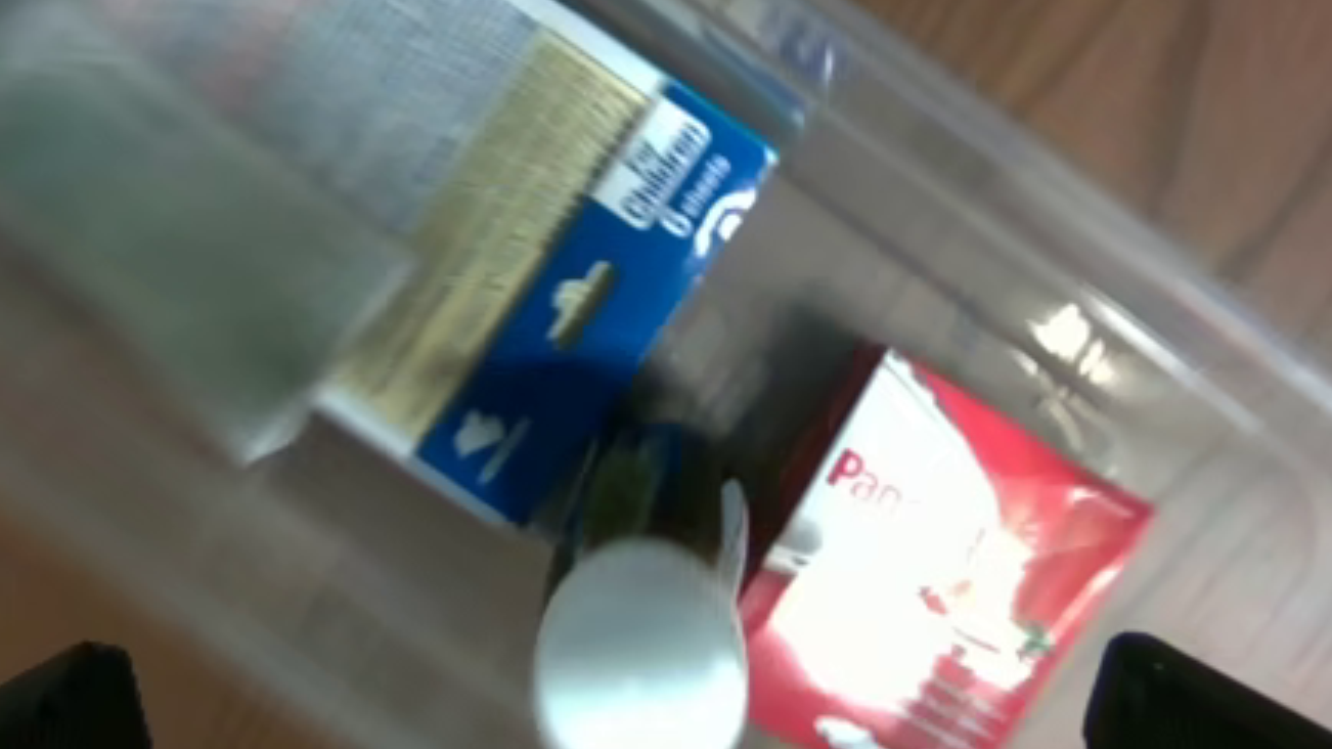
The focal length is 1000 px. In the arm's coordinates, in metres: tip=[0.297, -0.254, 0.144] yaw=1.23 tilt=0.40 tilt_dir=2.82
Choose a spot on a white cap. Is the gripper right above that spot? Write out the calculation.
White cap: pixel (639, 646)
Where the gripper would land: (585, 563)
Offset right in the picture ≈ 0.007 m
Offset up in the picture ≈ -0.010 m
Picture right, in the arm's axes = (cos(yaw), sin(yaw)) = (cos(1.23), sin(1.23)) = (0.334, 0.942)
Picture up, in the arm's axes = (-sin(yaw), cos(yaw)) = (-0.942, 0.334)
Move = offset right × picture right + offset up × picture up = 0.007 × (0.334, 0.942) + (-0.010) × (-0.942, 0.334) = (0.012, 0.003) m
Goal = tip + move = (0.297, -0.254) + (0.012, 0.003) = (0.309, -0.251) m
Length of the move = √(0.012² + 0.003²) = 0.012 m
Lined up (within 0.02 m)? 0.012 < 0.02, so yes
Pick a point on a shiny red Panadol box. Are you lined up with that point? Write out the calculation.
Shiny red Panadol box: pixel (940, 569)
Where the gripper would land: (585, 563)
Offset right in the picture ≈ 0.075 m
Offset up in the picture ≈ -0.022 m
Picture right, in the arm's axes = (cos(yaw), sin(yaw)) = (cos(1.23), sin(1.23)) = (0.334, 0.942)
Picture up, in the arm's axes = (-sin(yaw), cos(yaw)) = (-0.942, 0.334)
Move = offset right × picture right + offset up × picture up = 0.075 × (0.334, 0.942) + (-0.022) × (-0.942, 0.334) = (0.046, 0.063) m
Goal = tip + move = (0.297, -0.254) + (0.046, 0.063) = (0.343, -0.191) m
Length of the move = √(0.046² + 0.063²) = 0.078 m
Lined up (within 0.02 m)? 0.078 ≥ 0.02, so no
